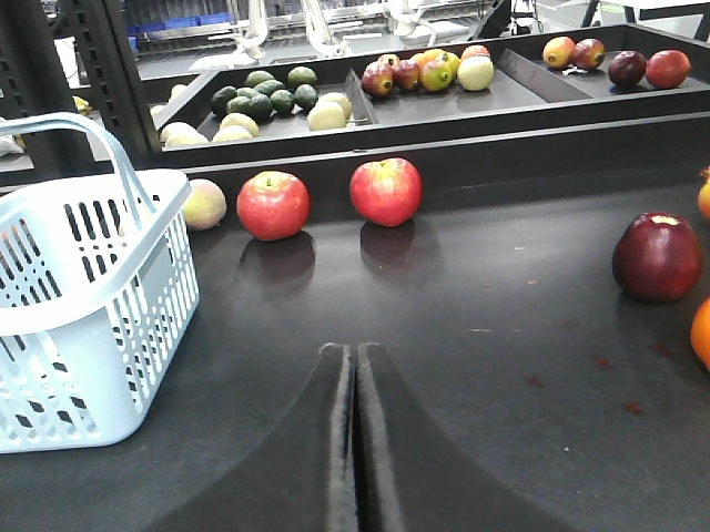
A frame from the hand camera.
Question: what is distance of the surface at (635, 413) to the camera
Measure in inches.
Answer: 16.7 inches

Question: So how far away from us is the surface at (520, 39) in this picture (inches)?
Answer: 60.0 inches

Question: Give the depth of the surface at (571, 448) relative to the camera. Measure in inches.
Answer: 15.8 inches

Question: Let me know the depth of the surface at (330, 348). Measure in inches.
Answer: 4.3 inches

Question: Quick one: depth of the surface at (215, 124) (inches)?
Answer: 51.7 inches

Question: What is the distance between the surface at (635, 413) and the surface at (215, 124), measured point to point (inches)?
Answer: 44.2 inches

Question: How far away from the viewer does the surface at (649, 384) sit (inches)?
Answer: 17.7 inches

